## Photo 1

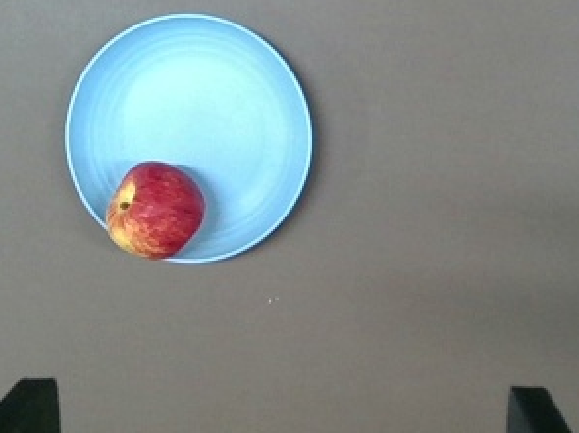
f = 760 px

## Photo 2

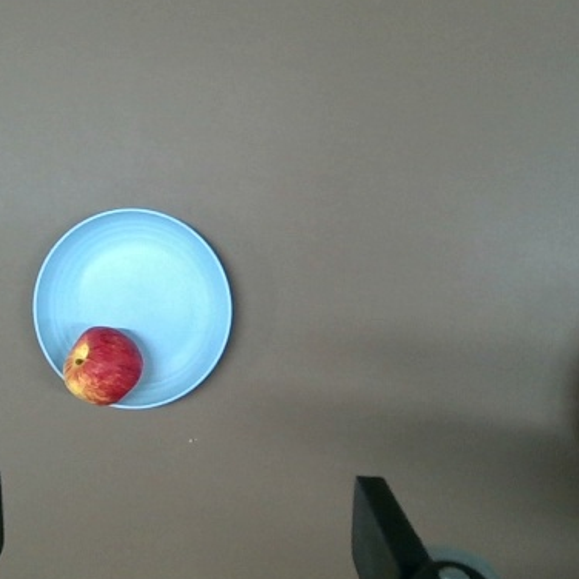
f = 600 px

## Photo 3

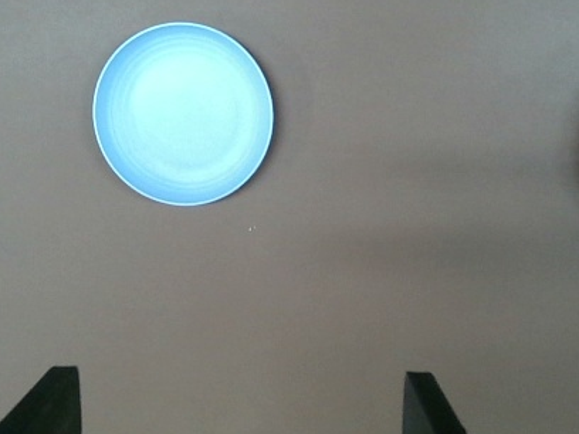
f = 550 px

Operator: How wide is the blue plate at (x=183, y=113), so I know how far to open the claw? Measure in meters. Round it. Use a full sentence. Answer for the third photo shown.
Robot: The blue plate at (x=183, y=113) measures 0.20 metres across.
